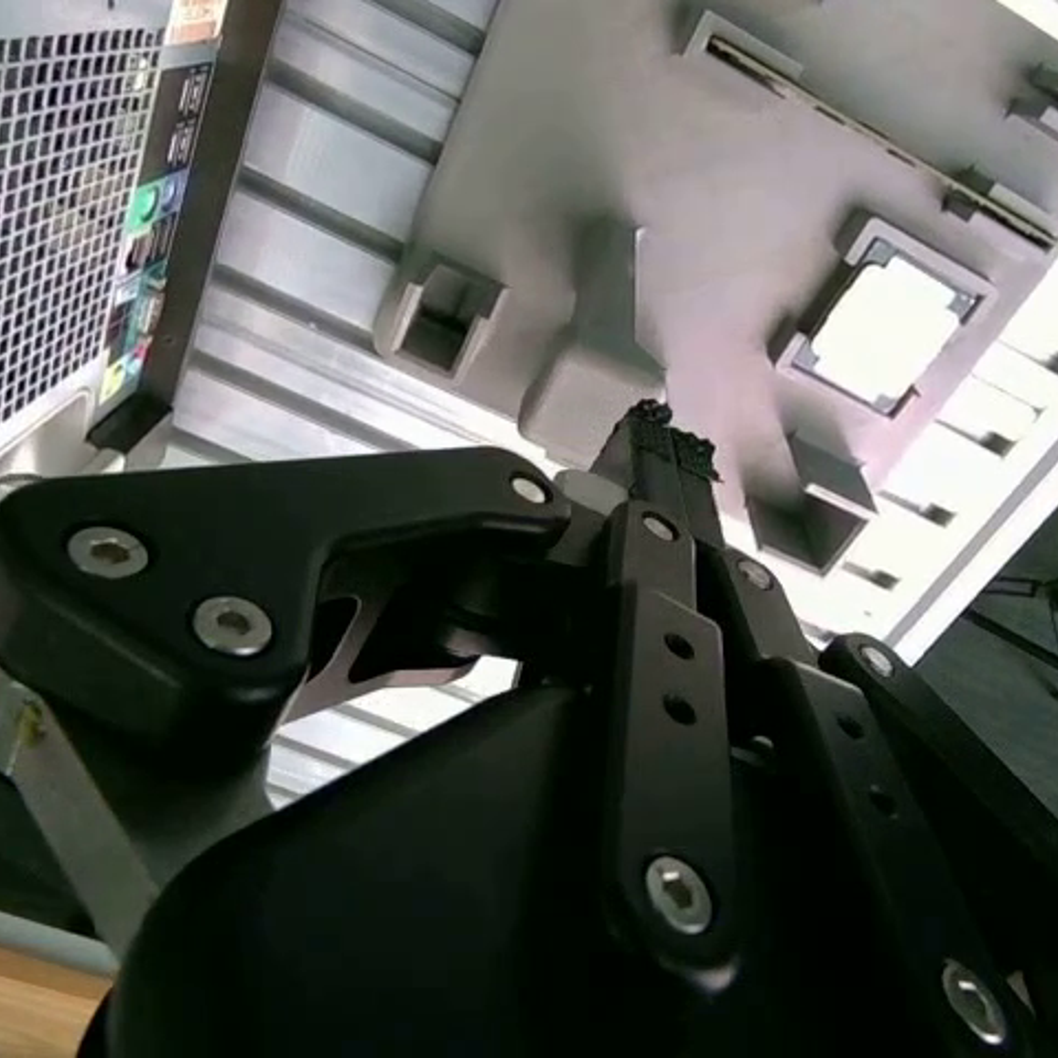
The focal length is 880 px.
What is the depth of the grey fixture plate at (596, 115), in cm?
32.5
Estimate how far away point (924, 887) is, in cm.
7.4
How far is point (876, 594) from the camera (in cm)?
41.3
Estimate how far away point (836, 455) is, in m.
0.368
